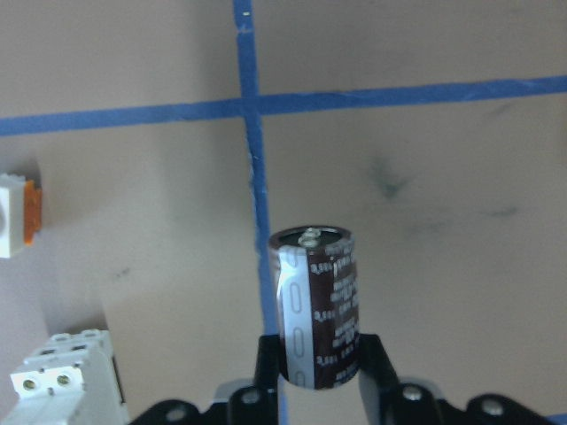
farther from camera (the capacitor near [317, 306] vs the spot at [48, 111]): The spot at [48, 111]
camera depth of the spot at [269, 148]: 23.3 cm
camera-to-spot at [132, 377] distance: 25.9 cm
Distance (the capacitor near [317, 306], the spot at [109, 368]): 17.5 cm
Euclidean the spot at [419, 406]–the spot at [340, 52]: 18.2 cm
depth to the spot at [109, 368]: 24.7 cm
distance camera to the spot at [419, 406]: 10.7 cm
